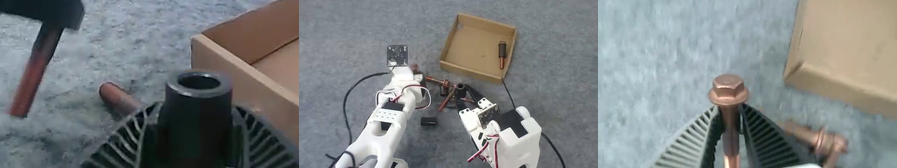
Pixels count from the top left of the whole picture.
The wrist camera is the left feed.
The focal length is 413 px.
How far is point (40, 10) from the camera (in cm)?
15.9
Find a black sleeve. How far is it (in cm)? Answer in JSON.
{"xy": [196, 159], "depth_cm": 11.5}
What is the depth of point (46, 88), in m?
0.236
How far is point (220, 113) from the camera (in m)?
0.114
